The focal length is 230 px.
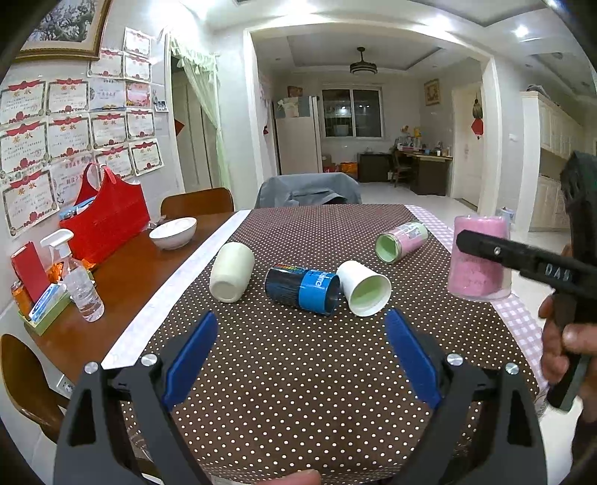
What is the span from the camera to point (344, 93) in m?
4.098

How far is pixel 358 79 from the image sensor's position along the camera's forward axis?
3.863m

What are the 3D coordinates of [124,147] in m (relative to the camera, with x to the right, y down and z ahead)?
(-0.939, -0.550, 0.871)

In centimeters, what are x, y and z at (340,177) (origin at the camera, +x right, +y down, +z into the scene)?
(19.7, -34.7, 106.0)

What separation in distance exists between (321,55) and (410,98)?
225.5cm

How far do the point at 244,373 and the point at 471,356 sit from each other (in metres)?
0.312

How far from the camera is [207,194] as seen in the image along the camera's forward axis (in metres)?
1.058

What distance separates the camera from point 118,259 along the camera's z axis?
0.609m

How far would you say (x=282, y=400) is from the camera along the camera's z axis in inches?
8.73

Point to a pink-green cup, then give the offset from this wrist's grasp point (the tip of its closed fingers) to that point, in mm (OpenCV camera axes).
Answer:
(401, 241), offset (209, -51, 309)

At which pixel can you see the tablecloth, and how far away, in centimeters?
(299, 373), 25.6 centimeters

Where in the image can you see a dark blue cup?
[302,289]

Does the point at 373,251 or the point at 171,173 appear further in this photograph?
the point at 171,173

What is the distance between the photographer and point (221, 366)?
0.885ft

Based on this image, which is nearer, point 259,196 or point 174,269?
point 174,269

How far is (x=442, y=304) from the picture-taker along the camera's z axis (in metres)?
0.333

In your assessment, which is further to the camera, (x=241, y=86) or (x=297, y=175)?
(x=241, y=86)

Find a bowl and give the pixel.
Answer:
[172, 232]

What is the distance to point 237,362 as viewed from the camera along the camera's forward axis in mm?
277

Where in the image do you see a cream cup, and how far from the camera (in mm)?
(231, 276), 372 mm

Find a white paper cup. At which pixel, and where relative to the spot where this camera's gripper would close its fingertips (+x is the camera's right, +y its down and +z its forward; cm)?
[364, 293], offset (10.1, 3.4, 21.5)

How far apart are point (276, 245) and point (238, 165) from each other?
2.042 m

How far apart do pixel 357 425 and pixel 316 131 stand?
3.947 meters
